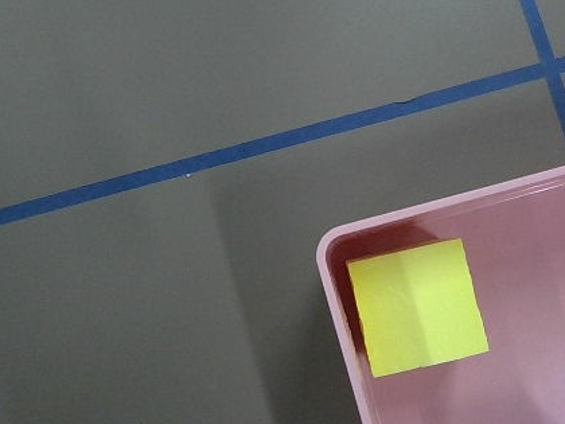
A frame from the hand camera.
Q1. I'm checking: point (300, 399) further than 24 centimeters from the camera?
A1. Yes

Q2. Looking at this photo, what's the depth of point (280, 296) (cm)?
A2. ~39.6 centimeters

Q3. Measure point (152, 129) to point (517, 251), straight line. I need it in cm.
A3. ~24.4 centimeters

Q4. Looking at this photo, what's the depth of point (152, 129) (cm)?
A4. ~40.4 centimeters

